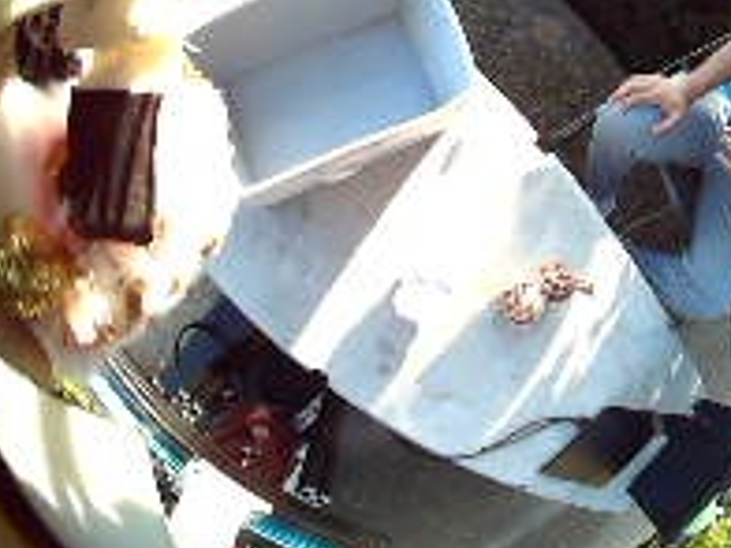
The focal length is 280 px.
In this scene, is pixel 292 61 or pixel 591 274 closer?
pixel 292 61

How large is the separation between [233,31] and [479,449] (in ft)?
2.850

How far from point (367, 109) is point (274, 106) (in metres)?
0.153

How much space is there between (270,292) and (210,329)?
0.387 meters

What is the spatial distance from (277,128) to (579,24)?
1.325 m

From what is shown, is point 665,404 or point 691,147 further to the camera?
point 665,404

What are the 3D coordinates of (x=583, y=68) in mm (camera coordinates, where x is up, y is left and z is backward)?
(806, -853, -694)

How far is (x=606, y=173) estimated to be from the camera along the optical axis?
0.528 m

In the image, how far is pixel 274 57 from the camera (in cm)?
37.0

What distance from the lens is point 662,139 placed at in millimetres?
324

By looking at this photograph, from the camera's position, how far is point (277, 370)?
0.739 meters

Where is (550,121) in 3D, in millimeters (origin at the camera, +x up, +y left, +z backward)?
(551, -672, -783)

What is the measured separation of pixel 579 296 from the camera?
452mm

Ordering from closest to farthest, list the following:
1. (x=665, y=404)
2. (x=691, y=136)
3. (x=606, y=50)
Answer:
(x=691, y=136) → (x=665, y=404) → (x=606, y=50)

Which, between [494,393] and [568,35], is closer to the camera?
[494,393]

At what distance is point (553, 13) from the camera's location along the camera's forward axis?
644mm

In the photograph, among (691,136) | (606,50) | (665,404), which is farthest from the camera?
(606,50)

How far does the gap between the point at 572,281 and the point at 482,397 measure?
0.943ft

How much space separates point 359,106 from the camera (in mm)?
389

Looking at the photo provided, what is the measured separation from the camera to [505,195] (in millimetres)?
420

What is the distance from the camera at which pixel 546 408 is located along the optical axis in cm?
51.8

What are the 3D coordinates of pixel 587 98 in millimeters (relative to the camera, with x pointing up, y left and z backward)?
(669, -859, -728)

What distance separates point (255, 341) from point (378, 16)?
0.660 m
